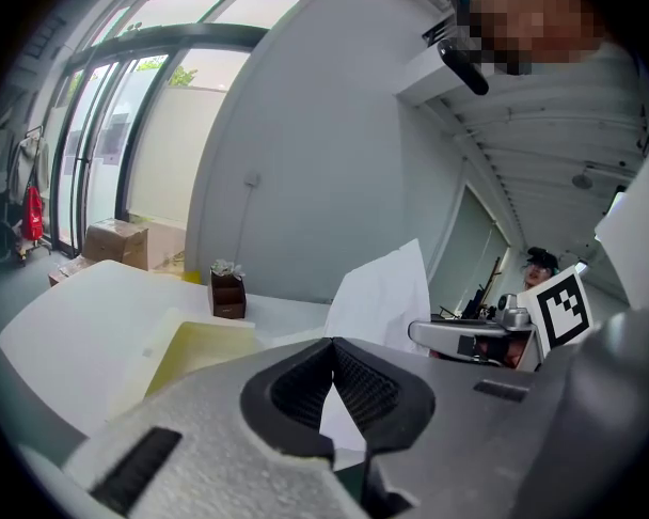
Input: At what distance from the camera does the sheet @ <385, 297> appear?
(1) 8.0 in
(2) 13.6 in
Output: 1
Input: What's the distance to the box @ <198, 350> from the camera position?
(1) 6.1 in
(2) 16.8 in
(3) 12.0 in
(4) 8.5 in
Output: 3
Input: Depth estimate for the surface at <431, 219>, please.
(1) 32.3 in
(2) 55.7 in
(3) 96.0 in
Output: 2
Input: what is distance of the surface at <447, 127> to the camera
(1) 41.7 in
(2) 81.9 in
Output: 1
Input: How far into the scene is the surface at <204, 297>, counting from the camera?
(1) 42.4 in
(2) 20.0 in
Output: 2
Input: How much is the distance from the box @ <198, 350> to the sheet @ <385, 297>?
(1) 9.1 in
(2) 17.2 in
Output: 2
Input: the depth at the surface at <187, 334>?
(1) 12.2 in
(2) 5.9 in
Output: 1
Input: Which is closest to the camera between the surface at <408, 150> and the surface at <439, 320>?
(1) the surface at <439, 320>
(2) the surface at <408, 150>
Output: 1
